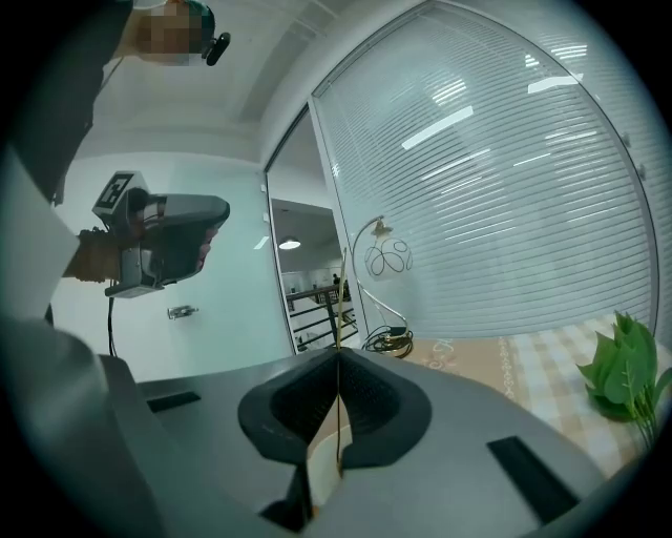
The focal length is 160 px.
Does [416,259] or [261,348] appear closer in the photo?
[416,259]

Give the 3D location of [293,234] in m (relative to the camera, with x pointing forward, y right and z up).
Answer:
(3.547, -1.026, 0.764)

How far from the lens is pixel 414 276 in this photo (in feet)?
1.688

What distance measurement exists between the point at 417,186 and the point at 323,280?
11.806 ft

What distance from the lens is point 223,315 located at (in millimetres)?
1073

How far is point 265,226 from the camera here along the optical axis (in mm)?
1416

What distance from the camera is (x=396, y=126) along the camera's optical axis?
48.3 centimetres

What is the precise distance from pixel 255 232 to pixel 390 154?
1273 millimetres

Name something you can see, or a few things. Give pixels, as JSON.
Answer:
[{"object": "spoon", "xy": [340, 305]}]

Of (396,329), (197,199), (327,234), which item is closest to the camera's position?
(197,199)

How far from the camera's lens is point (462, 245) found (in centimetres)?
39.4

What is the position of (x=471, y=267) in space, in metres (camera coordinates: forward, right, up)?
(0.381, 0.389, 0.002)

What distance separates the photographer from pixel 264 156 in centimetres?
143.3

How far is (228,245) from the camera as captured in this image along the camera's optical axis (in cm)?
118.0

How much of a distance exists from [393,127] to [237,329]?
1.616m

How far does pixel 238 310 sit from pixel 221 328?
203 mm

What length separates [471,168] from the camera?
0.335 metres

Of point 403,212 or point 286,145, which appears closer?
point 403,212
